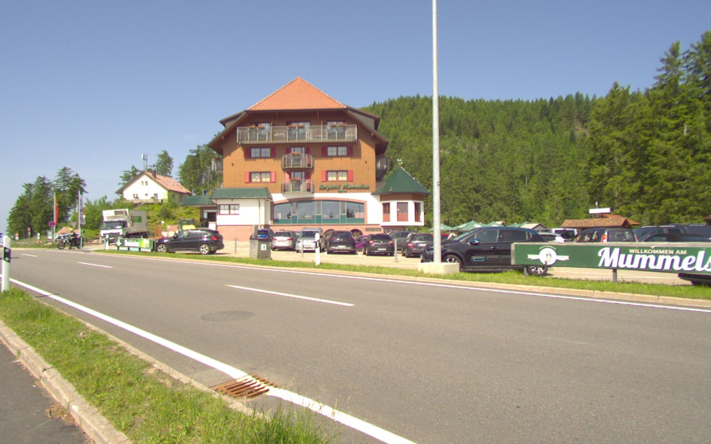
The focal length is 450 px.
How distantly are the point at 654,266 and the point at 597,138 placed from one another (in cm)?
5381

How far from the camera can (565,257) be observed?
33.0 ft

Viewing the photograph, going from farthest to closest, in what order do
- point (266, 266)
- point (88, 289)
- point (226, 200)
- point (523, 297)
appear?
1. point (226, 200)
2. point (266, 266)
3. point (88, 289)
4. point (523, 297)

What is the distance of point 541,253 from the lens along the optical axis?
1041 cm

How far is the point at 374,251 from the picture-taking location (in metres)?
27.2

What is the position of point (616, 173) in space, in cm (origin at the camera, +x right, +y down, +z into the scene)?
(3072, -558, 5510)

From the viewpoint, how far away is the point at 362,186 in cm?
5247

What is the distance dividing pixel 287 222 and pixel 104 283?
4059 centimetres

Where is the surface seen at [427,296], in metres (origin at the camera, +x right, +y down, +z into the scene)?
(1.44, 1.47, 9.22)

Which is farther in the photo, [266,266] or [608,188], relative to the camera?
[608,188]

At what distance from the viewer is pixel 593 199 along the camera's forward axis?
189ft

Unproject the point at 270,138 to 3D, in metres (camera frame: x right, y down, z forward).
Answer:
(-9.92, -9.46, 50.85)

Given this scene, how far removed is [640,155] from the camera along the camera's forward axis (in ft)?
172

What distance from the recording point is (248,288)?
34.8ft

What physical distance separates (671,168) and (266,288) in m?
46.6

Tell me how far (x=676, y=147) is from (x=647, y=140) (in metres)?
3.21

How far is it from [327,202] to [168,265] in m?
34.6

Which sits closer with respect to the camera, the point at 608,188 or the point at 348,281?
the point at 348,281

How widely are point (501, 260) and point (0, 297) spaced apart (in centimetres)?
1242

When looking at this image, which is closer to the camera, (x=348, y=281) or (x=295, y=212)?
(x=348, y=281)

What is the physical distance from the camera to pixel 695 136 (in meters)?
43.6

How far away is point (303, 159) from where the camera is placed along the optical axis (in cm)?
6017

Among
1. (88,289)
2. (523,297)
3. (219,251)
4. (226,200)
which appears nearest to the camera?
(523,297)
